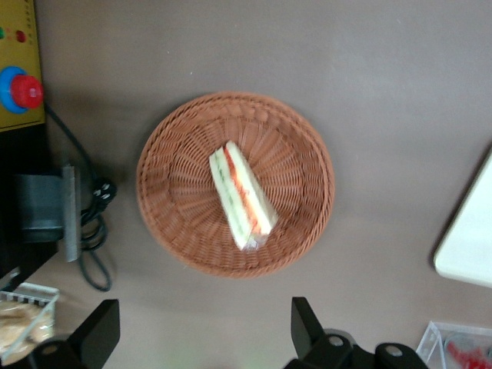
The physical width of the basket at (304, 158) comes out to 29 cm.
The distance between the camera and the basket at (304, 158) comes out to 45 cm.
